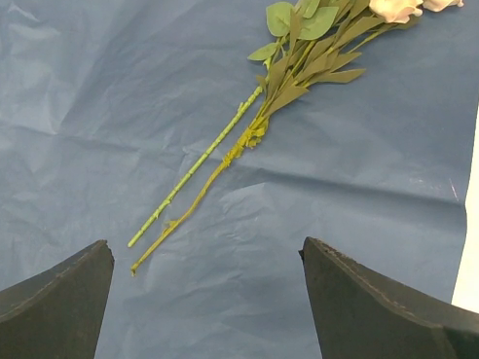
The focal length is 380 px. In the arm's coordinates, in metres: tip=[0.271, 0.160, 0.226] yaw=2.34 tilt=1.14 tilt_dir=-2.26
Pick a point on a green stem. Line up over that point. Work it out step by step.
Green stem: at (255, 94)
Going straight down, the gripper lands at: (266, 276)
Error right in the picture ≈ -0.002 m
Error up in the picture ≈ 0.179 m
Picture right, in the arm's axes = (cos(yaw), sin(yaw)) = (cos(2.34), sin(2.34)) = (-0.696, 0.718)
Picture up, in the arm's axes = (-sin(yaw), cos(yaw)) = (-0.718, -0.696)
Move = error right × picture right + error up × picture up = -0.002 × (-0.696, 0.718) + 0.179 × (-0.718, -0.696) = (-0.127, -0.126) m
Target = tip + move = (0.271, 0.160) + (-0.127, -0.126) = (0.144, 0.034) m
Distance to move = √((-0.127)² + (-0.126)²) = 0.179 m
Lined up before moving (within 0.02 m)? 0.179 ≥ 0.02, so no
